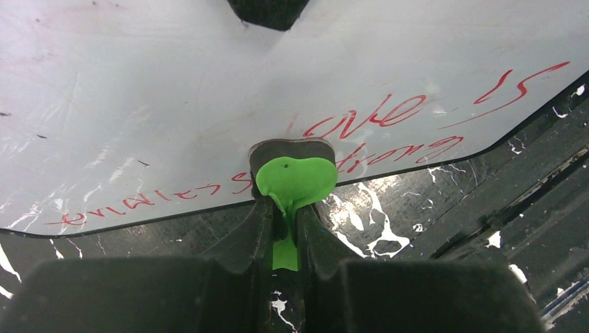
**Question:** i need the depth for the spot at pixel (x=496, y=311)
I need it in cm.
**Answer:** approximately 3.0 centimeters

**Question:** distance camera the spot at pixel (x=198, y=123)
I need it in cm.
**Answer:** approximately 10.9 centimeters

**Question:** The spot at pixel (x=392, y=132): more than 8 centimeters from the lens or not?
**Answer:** yes

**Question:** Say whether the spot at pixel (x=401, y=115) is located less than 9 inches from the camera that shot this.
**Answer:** yes

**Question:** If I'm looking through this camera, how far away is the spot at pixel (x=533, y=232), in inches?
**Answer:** approximately 8.1 inches

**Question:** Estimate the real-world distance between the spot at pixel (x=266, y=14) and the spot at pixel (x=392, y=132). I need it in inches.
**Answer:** approximately 3.7 inches

